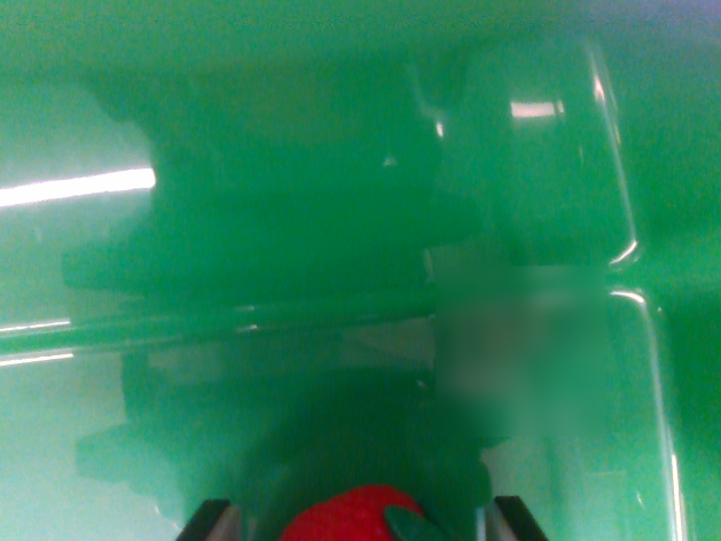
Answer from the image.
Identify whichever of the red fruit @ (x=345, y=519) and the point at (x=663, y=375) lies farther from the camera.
the point at (x=663, y=375)
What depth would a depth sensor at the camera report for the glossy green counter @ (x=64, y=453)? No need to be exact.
~14 centimetres
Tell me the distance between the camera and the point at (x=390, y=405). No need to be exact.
~15 centimetres
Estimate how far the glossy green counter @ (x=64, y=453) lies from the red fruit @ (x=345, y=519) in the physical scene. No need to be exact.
~6 centimetres
